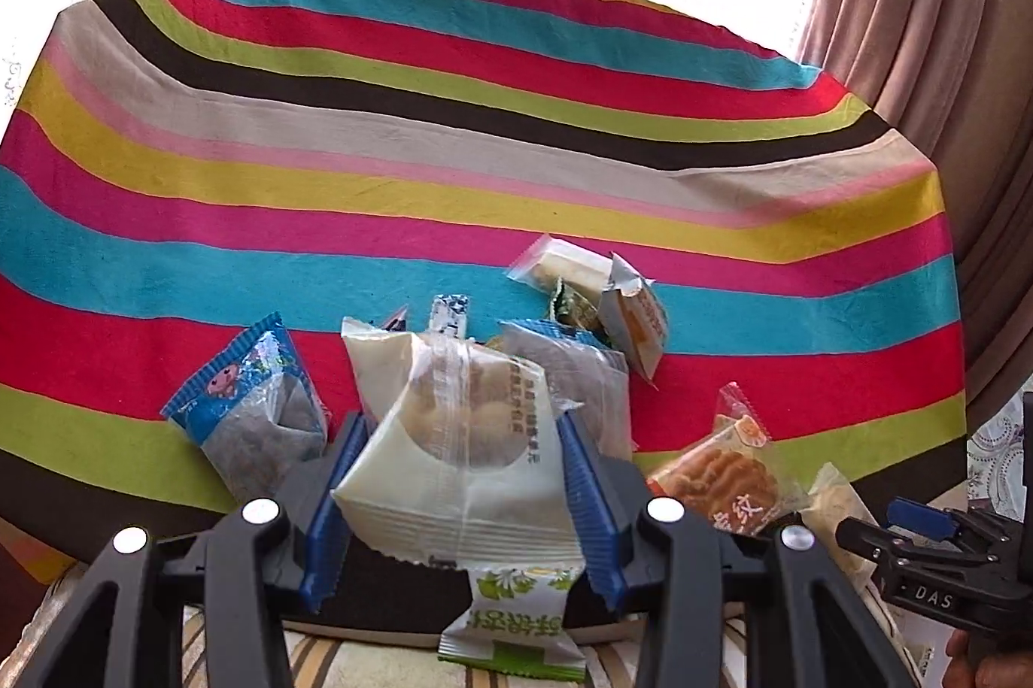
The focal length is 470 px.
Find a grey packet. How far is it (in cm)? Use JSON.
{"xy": [573, 371], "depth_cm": 17.9}
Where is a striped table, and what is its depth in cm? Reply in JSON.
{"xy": [393, 137], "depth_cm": 38.5}
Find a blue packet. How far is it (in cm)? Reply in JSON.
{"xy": [250, 416], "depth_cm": 17.6}
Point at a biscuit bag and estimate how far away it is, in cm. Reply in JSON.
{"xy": [724, 483], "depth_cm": 16.6}
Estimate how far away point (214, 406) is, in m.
0.18
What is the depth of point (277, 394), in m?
0.18
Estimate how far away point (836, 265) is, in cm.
34.9
